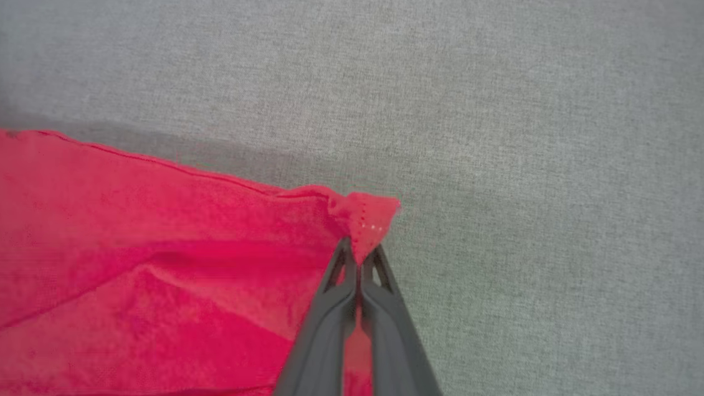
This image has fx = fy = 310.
Input: Please tell me the depth of point 227,234 as seen from the camera. Use cm. Just the number.
Output: 14.6
Input: What's the distance from my viewpoint to point 564,231? Use cm. Just the number.
Output: 15.7
Input: which is nearer, point 542,378 or point 684,149
Output: point 542,378
Input: How far is point 672,288 from me, looking through this camera? Use cm. Just the number.
Output: 14.8
Input: Find which of point 141,100 and point 119,277 lies farther from the camera.
Output: point 141,100
